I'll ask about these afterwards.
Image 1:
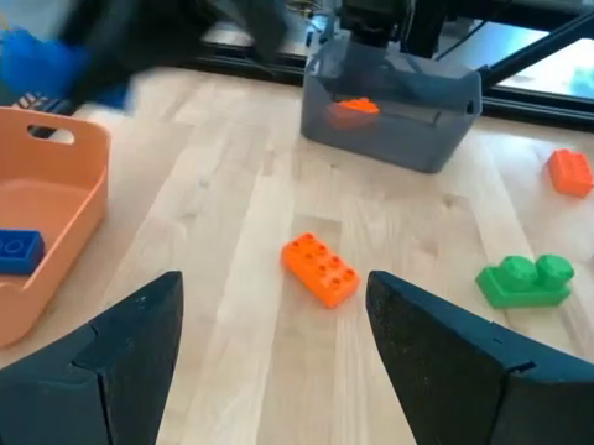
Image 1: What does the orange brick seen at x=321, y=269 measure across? About 0.037 meters.
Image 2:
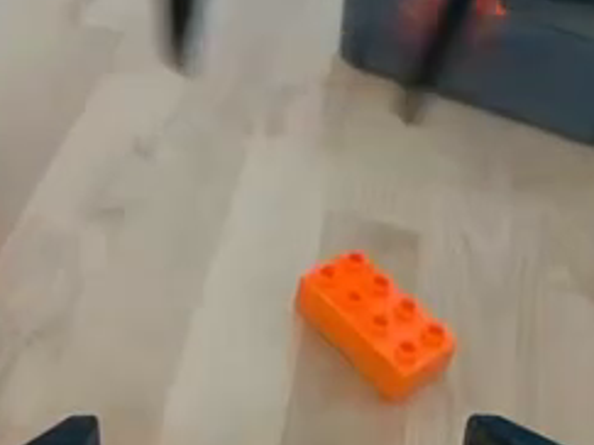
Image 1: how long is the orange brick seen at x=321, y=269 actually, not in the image About 0.068 meters.
